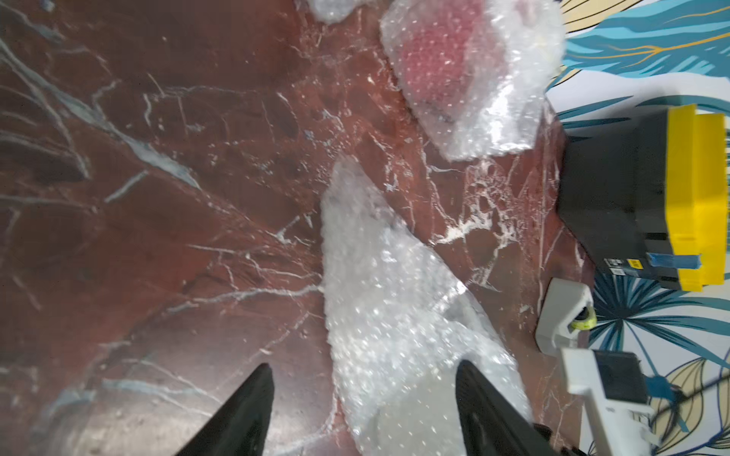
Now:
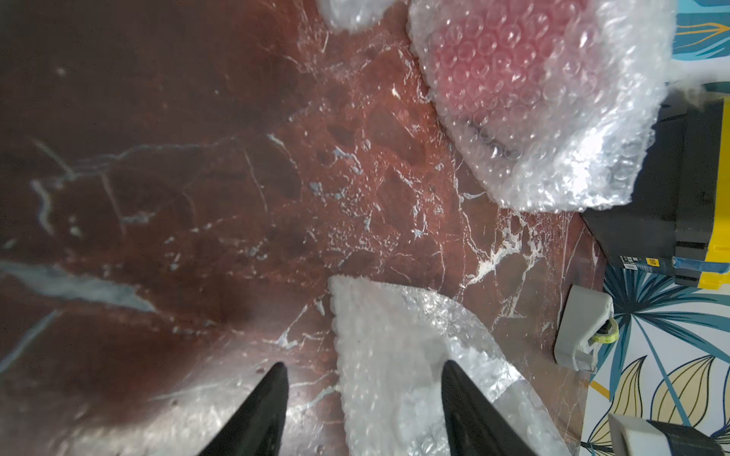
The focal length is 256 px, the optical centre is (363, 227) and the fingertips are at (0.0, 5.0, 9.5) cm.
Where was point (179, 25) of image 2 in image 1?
[227, 20]
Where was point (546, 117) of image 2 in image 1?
[469, 87]
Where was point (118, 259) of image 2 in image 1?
[181, 149]
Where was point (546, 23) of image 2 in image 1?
[459, 23]
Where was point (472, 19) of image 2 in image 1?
[418, 25]
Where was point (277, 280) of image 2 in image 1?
[278, 191]
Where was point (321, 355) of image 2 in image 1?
[308, 258]
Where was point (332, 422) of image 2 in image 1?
[315, 315]
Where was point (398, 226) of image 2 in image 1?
[372, 177]
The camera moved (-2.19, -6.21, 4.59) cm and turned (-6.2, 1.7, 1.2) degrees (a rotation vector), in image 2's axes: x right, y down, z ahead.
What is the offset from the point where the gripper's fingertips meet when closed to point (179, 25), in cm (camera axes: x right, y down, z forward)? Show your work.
Same point in image 1: (227, 20)
Lens distortion: small, but non-square pixels can throw off triangulation
Depth by eye: about 9.1 cm
Right of the camera: about -6.6 cm
Down from the camera: about -6.8 cm
Offset = (right, down, depth) - fingertips = (-6.6, -6.8, 9.1) - (0.0, 5.0, 9.5) = (-6.6, -11.8, -0.4) cm
Between the fingers? no
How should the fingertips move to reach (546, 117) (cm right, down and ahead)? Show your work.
Same point in image 1: (469, 87)
Lens distortion: small
Corrected for the turn = (469, 87) rotated by (6.2, -1.7, -1.2) degrees = (464, 48)
Disparity in x = 464 - 546 = -82 px
Pixels from centre = 464 - 363 = 101 px
Depth = (focal length * move right - pixels from centre * move ahead) / disparity = (256 * (-2.19) - 101 * 4.59) / (-82) = (-560.64 - 463.59) / (-82) = -1024.23 / (-82) = 12.5 cm
Right of the camera: about 9.0 cm
Down from the camera: about -5.0 cm
Offset = (right, down, depth) - fingertips = (9.0, -5.0, 12.5) - (0.0, 5.0, 9.5) = (9.0, -10.0, 3.0) cm
Between the fingers? no
